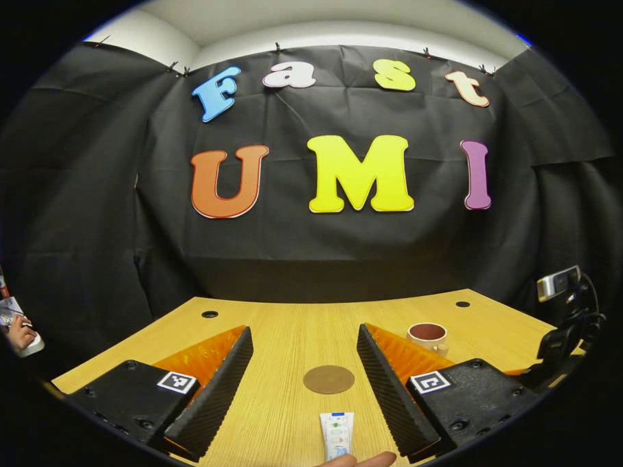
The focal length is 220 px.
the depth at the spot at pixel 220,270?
0.662 metres.
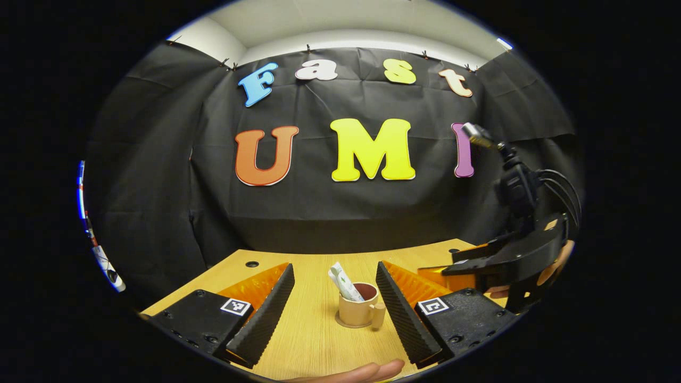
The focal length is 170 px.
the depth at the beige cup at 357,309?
0.229 metres.
